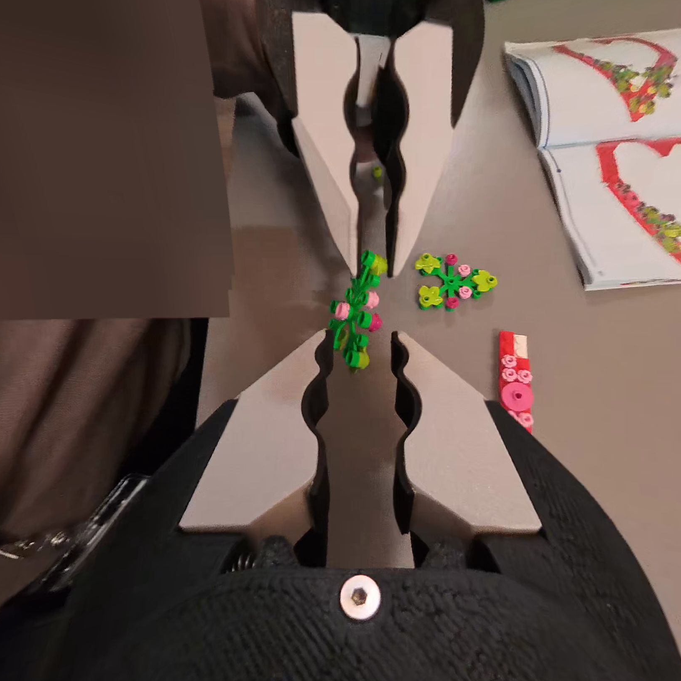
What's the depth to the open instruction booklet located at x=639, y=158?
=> Around 9.2 inches
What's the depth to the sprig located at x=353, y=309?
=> Around 5.6 inches
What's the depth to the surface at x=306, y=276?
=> Around 9.2 inches
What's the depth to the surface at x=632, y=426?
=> Around 6.6 inches
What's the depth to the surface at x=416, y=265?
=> Around 8.6 inches
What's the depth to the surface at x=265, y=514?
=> Around 2.5 inches
